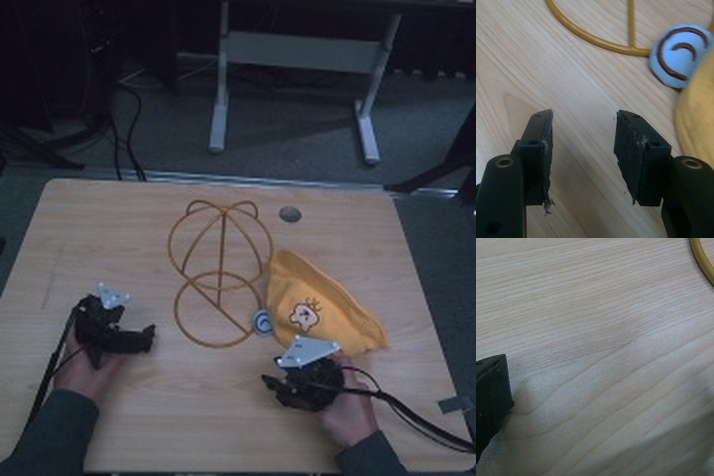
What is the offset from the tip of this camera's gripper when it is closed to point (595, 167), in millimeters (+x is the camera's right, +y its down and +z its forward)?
(8, 21, 14)

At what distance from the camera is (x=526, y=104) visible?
0.13 m

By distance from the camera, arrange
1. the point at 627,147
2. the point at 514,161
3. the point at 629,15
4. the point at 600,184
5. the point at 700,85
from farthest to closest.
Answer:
the point at 629,15 → the point at 700,85 → the point at 600,184 → the point at 627,147 → the point at 514,161

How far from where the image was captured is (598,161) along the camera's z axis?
0.420 ft

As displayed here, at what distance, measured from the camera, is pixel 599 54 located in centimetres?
16.1

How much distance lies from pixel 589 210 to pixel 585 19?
0.464 feet

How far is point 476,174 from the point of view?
0.11 meters

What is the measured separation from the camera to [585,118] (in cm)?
13.8

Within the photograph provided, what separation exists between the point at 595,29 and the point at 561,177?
117 millimetres

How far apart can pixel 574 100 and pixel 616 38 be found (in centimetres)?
6.6

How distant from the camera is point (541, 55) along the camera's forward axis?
15.1 cm

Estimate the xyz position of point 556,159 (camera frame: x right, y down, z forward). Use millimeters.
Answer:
(-22, 24, 123)

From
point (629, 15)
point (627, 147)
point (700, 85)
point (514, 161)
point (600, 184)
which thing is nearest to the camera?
point (514, 161)

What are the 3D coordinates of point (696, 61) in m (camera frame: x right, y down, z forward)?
(0.066, -0.037, 0.152)

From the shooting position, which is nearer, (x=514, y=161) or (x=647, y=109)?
(x=514, y=161)

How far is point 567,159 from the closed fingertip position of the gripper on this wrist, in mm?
22

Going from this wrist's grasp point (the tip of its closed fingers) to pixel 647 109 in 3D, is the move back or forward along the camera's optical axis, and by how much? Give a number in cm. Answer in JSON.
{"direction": "forward", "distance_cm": 3.7}

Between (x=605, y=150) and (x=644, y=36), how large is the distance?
0.10 m

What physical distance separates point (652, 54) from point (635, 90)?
28 millimetres

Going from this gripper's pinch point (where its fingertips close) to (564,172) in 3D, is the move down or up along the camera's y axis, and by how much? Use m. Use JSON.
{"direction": "down", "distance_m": 0.024}

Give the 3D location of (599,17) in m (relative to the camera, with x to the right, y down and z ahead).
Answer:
(0.003, -0.083, 0.177)

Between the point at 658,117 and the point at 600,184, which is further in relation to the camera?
the point at 658,117

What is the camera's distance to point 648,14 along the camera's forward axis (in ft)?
0.62

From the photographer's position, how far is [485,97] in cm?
12.9

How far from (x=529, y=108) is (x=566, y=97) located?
0.03 m

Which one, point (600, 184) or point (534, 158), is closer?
point (534, 158)

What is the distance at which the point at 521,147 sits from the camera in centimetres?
7.0
